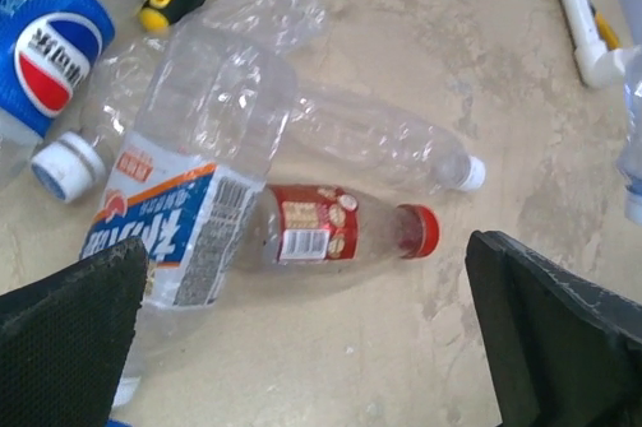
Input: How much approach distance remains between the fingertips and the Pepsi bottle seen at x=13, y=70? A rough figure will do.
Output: 12 cm
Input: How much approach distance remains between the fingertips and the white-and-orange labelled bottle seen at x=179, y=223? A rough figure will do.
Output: 6 cm
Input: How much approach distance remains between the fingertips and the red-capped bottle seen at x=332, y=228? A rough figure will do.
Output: 11 cm
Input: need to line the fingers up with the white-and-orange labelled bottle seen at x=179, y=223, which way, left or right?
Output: Left
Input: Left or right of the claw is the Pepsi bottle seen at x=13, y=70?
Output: Left
